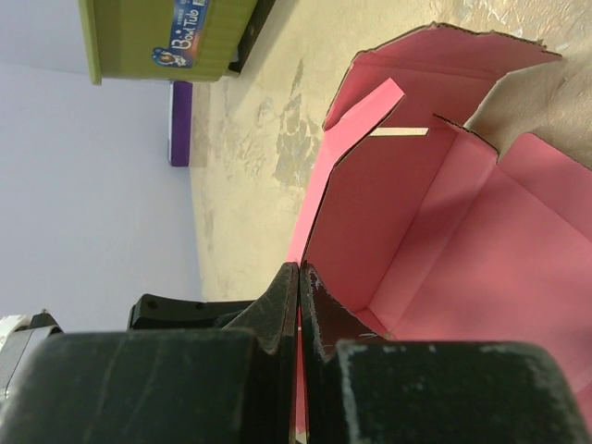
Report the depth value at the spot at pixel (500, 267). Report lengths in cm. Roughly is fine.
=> 15 cm.
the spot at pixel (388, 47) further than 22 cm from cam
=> No.
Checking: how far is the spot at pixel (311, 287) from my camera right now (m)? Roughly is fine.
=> 0.11 m.
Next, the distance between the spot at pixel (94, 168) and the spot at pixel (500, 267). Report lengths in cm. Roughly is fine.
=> 83 cm.
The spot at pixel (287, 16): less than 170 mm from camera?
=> No.
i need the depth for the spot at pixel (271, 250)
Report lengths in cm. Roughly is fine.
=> 40 cm.
